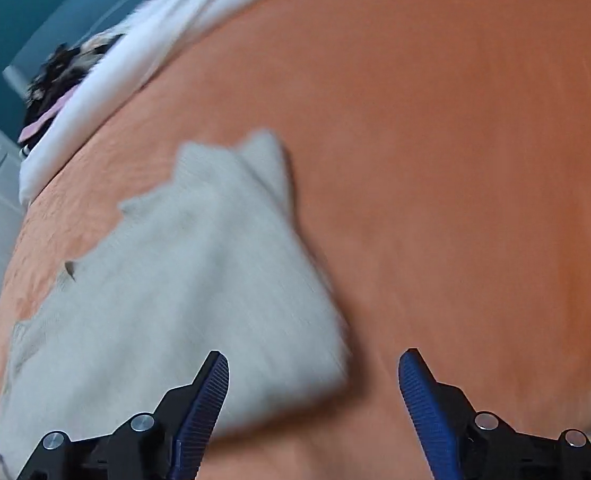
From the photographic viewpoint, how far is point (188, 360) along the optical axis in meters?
0.19

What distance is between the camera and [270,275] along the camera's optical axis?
0.20 m

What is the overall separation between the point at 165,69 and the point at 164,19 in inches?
8.00

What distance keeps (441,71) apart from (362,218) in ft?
0.60

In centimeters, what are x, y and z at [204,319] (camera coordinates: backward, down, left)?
(-20.2, 5.0, 5.9)

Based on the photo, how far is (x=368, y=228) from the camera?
200 mm

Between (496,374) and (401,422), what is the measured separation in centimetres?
5.2

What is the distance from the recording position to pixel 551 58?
21.2 cm

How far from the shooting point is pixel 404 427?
0.13 meters

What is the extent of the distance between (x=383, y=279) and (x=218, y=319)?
0.337ft

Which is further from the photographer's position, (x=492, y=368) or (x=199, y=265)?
(x=199, y=265)

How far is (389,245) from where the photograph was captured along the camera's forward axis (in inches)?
7.36

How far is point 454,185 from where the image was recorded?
0.19 metres

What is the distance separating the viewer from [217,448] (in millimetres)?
164

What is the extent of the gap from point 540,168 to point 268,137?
231 mm

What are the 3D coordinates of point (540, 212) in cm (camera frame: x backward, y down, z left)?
(-15.2, -2.0, -14.1)

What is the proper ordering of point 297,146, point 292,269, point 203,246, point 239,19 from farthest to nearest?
point 239,19 > point 297,146 > point 203,246 > point 292,269

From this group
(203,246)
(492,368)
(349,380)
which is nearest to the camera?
(492,368)

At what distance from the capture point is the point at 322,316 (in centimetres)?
17.4

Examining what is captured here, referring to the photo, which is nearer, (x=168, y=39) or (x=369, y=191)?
(x=369, y=191)

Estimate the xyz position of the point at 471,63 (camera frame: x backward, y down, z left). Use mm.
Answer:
(-250, -176, -164)

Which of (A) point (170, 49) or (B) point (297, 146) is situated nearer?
(B) point (297, 146)

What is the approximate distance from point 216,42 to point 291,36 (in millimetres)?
333
